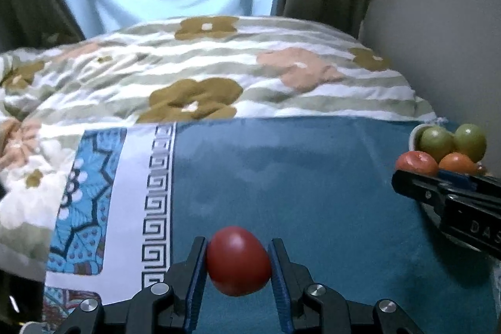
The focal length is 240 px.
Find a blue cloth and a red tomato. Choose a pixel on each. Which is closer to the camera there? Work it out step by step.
Blue cloth: at (318, 187), depth ≈ 23.6 cm
Red tomato: at (239, 261), depth ≈ 10.2 cm
Depths: 10.2 < 23.6
Closer: red tomato
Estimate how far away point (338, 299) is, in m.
0.07
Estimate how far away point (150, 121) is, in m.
0.56
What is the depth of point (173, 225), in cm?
20.6
